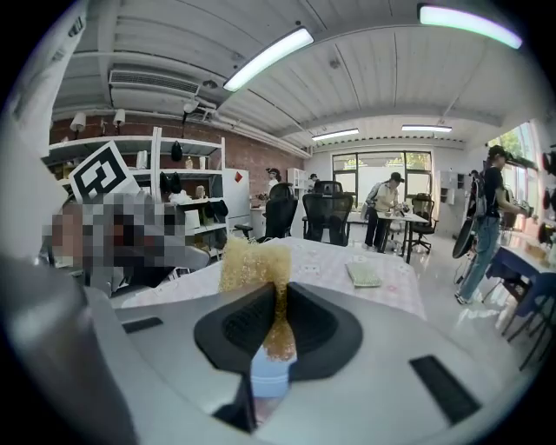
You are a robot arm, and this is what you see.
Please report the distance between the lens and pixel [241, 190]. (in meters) 2.29 m
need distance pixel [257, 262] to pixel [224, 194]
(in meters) 2.15 m
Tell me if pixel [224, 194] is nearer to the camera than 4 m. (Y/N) Y
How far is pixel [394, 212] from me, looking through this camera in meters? 1.63 m
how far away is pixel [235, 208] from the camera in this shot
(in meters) 2.21 m
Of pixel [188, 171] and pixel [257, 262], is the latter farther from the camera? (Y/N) N
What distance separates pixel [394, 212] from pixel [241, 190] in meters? 2.59 m
